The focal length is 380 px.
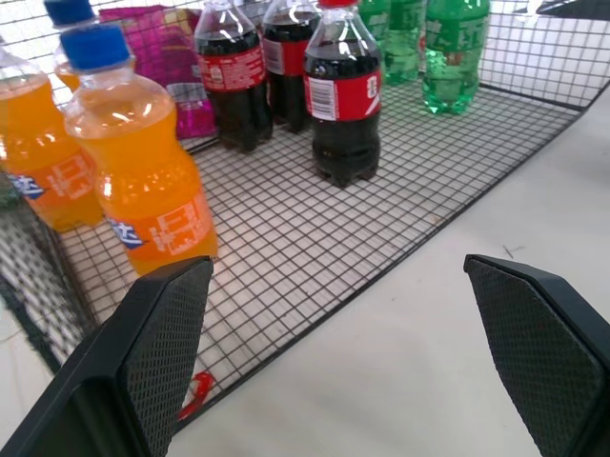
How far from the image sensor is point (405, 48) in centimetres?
46.2

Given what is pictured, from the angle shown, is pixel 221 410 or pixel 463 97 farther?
pixel 463 97

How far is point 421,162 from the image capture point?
1.182ft

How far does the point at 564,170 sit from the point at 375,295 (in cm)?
22.1

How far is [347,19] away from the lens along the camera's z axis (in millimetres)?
269

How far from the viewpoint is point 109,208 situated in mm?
227

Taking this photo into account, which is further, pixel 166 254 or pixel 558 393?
pixel 166 254

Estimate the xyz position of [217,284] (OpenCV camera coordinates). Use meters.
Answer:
(-0.062, 0.037, 0.269)

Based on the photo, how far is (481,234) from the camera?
27.7cm

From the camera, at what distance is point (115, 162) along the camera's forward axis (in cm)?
20.7

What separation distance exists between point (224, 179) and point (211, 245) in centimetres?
11.8

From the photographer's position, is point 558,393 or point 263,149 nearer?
point 558,393

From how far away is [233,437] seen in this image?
18.8cm

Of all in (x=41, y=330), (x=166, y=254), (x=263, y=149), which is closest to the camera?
(x=41, y=330)

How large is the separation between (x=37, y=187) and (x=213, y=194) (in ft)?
0.450

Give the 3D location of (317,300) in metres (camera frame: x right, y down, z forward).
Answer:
(0.009, 0.045, 0.248)

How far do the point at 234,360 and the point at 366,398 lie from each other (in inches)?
3.09

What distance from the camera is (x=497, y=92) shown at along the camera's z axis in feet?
1.500

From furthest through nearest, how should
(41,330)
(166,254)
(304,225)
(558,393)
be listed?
(304,225) > (166,254) > (41,330) > (558,393)

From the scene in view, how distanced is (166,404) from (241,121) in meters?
0.336

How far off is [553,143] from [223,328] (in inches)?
13.89

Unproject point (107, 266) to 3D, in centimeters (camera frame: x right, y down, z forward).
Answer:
(-15.5, 2.6, 29.3)

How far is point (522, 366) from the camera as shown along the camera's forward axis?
3.06 inches
